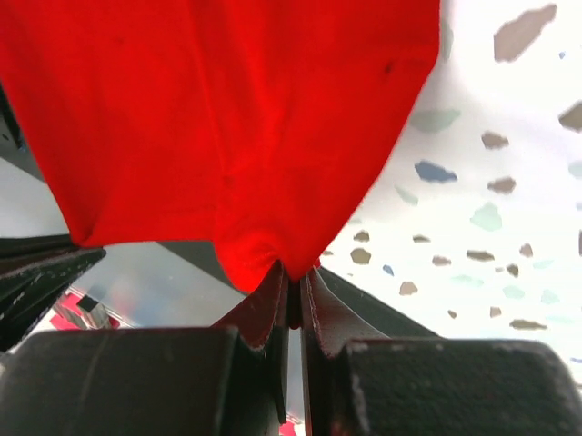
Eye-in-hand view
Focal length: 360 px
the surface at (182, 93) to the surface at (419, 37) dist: 4.2 inches.
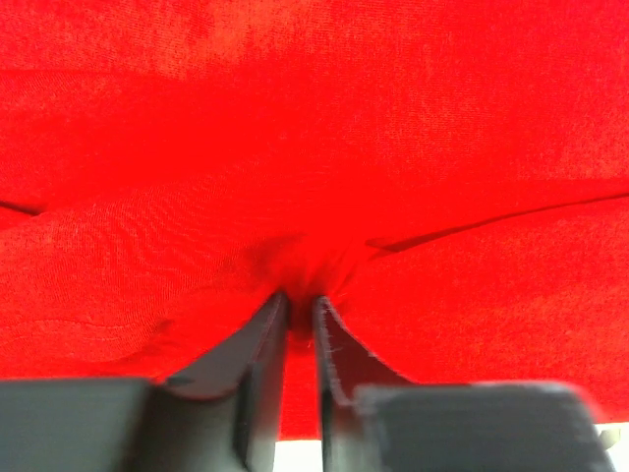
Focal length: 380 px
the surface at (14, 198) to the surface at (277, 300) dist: 3.9 inches.
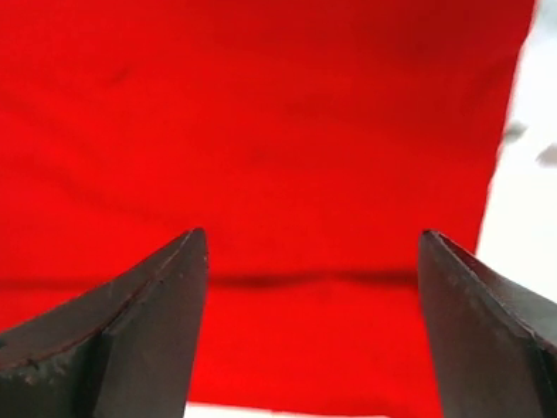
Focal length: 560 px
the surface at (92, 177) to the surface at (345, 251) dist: 4.6 inches.
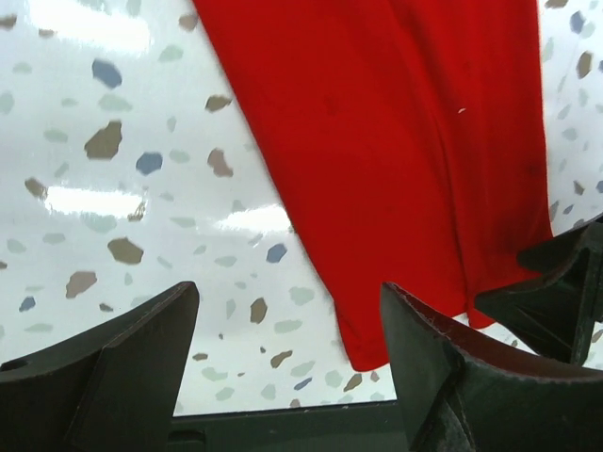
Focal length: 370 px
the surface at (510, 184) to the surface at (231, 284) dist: 9.2 inches.
